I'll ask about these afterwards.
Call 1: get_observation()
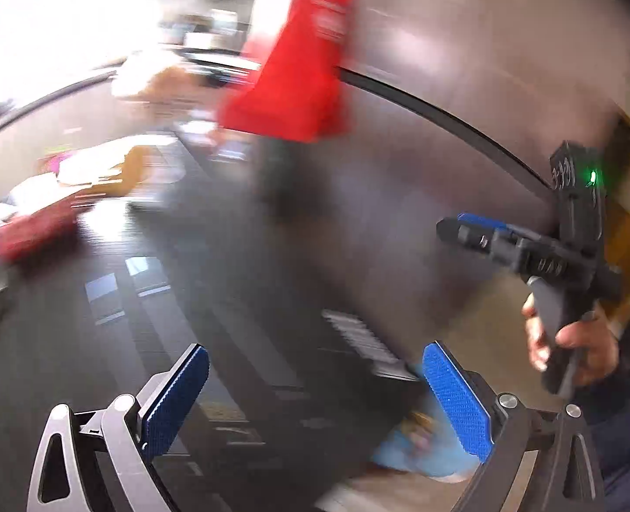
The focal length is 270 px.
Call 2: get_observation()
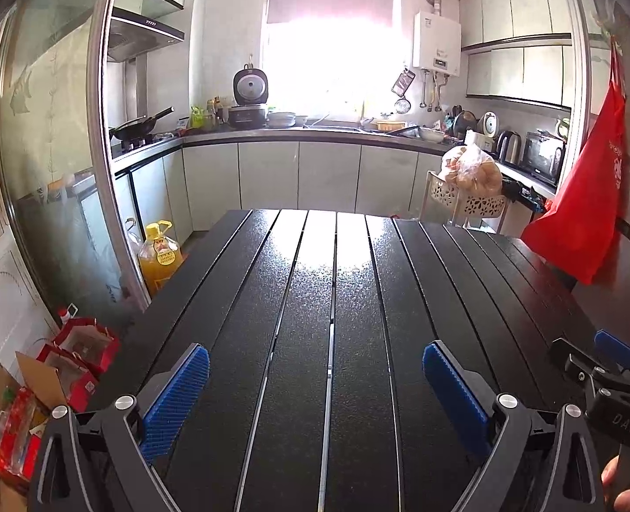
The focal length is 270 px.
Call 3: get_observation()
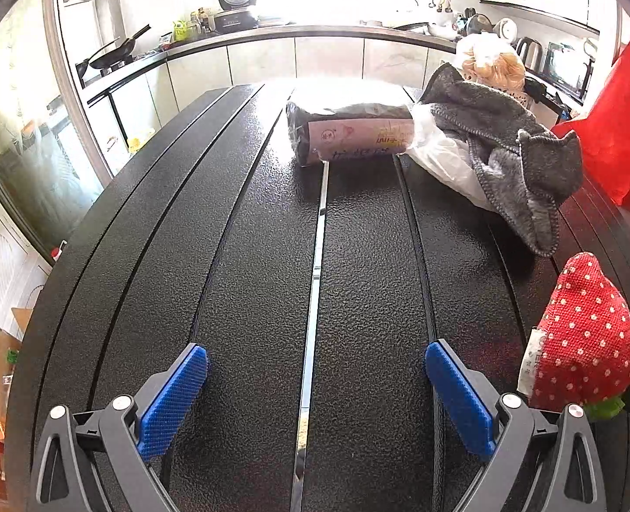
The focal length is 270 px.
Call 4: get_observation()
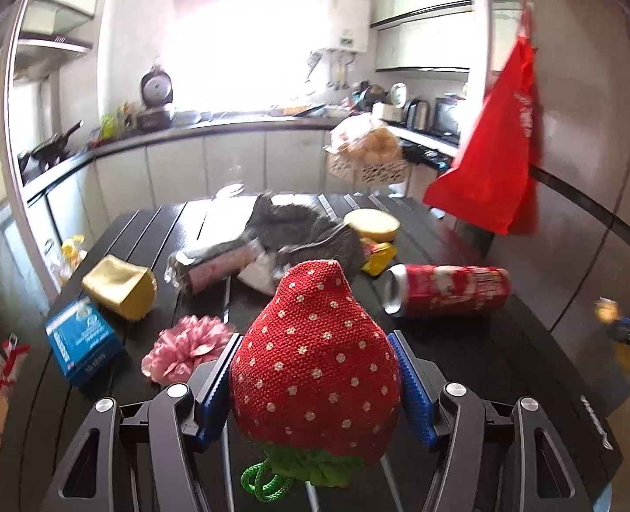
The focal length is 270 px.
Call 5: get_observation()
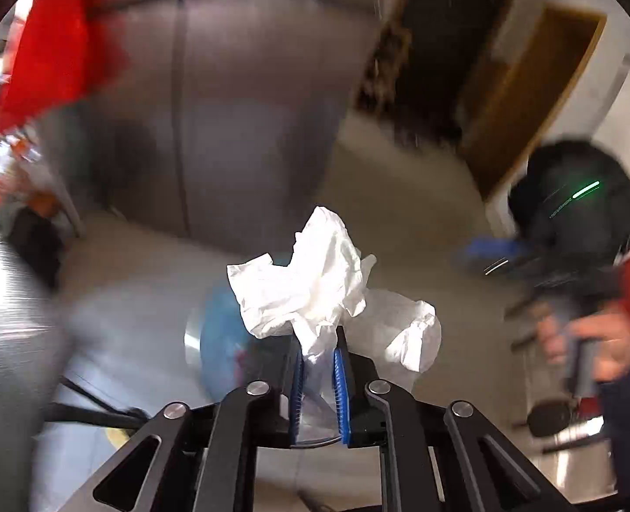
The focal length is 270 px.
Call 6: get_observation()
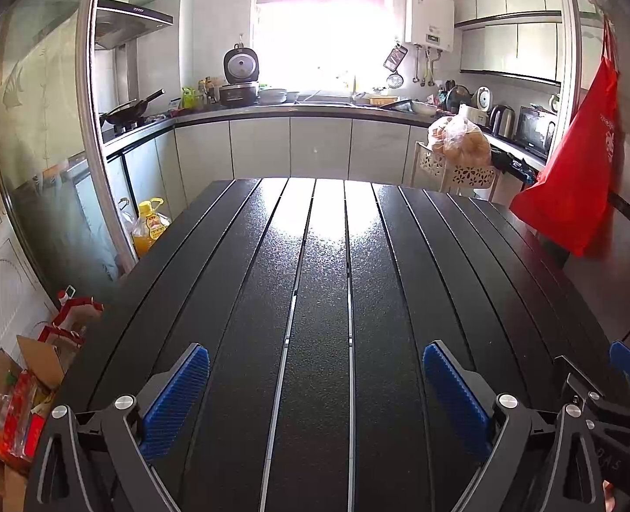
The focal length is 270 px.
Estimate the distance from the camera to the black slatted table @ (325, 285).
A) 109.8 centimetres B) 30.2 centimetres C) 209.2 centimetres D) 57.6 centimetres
B)
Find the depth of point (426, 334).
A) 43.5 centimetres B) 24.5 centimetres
B)
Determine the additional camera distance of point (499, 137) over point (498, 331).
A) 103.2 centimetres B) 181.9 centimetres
A)
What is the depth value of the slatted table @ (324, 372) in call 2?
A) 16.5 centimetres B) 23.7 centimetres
B)
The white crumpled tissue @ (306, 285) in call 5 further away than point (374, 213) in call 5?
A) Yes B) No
B)
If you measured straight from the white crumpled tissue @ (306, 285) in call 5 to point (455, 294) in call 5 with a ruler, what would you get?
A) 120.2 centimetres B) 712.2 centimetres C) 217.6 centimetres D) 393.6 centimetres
A)
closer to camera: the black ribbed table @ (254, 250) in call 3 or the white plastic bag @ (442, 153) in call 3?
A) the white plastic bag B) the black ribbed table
B)
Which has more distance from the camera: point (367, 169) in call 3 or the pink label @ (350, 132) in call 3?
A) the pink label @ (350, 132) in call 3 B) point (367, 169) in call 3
B)
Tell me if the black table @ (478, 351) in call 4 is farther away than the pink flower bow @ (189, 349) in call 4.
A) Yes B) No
A)
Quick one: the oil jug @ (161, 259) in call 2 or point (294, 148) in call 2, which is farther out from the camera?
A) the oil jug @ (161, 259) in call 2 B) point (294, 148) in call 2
B)
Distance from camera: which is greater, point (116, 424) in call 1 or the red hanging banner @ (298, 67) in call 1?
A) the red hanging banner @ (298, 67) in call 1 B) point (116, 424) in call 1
A)
